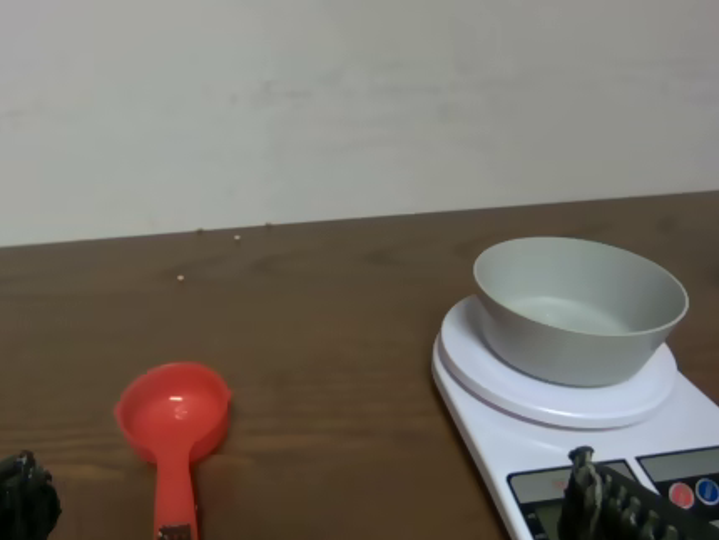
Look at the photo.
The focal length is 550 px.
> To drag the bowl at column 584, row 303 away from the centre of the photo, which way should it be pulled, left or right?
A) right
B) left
A
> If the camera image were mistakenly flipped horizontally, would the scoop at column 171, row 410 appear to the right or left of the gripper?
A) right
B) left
A
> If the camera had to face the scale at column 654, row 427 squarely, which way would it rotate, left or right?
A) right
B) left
A
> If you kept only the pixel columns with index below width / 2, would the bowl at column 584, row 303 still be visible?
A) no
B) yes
A
